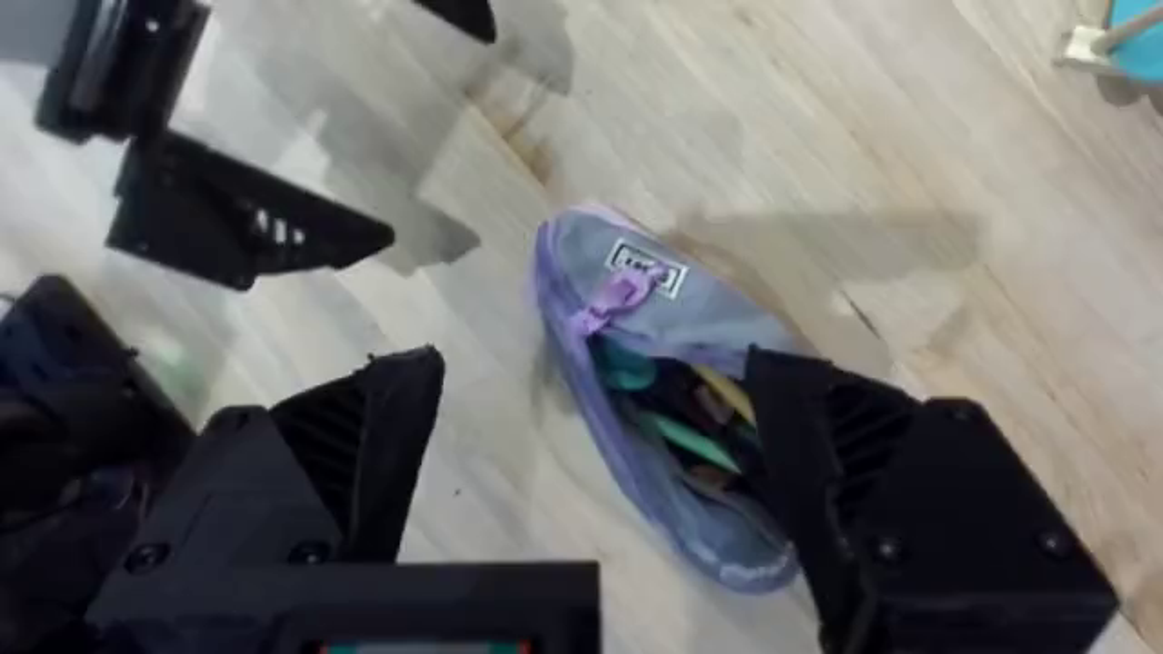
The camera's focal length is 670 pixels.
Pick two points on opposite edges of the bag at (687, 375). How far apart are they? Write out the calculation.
Physical size ≈ 21.2 cm
Edge pixels: (600, 208), (792, 577)
Size in the image = √((792 - 600)² + (577 - 208)²) = 416 px
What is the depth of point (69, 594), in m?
0.458
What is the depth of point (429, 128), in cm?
40.2
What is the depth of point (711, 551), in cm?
31.2
